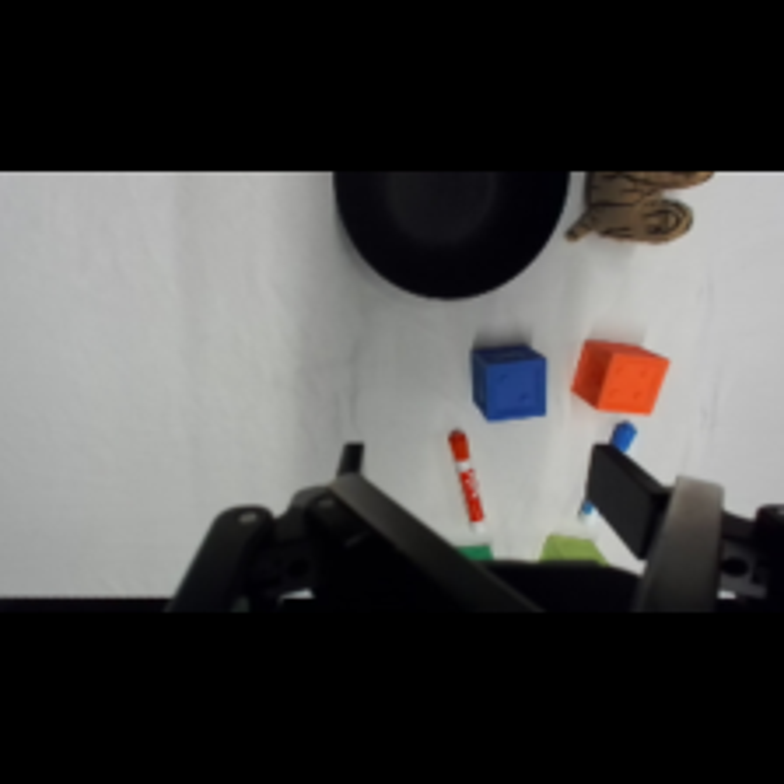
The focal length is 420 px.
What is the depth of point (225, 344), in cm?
39.9
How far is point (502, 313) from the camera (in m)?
0.41
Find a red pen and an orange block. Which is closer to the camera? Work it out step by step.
Red pen: at (460, 442), depth ≈ 44.2 cm
Orange block: at (610, 376), depth ≈ 37.6 cm
Compare the depths: 37.6 < 44.2
Closer: orange block
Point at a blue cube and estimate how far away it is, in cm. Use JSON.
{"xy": [509, 386], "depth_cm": 37.6}
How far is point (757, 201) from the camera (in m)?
0.39
